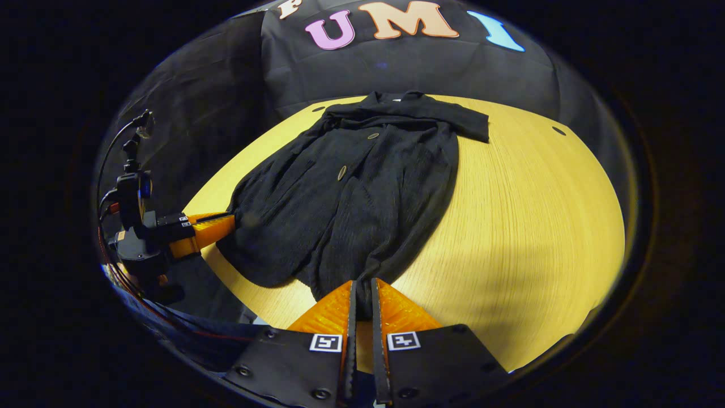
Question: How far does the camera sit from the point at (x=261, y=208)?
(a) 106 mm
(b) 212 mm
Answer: (b) 212 mm

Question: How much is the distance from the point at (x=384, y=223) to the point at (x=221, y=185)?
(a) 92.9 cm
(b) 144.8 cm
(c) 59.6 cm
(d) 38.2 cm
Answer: (d) 38.2 cm

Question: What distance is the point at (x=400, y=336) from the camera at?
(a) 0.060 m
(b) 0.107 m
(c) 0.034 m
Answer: (a) 0.060 m

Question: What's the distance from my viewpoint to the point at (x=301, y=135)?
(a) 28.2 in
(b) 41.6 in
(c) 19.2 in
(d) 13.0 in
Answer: (d) 13.0 in

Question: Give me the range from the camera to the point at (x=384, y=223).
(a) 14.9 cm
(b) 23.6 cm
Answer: (a) 14.9 cm

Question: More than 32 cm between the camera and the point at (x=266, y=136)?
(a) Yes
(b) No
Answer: (a) Yes

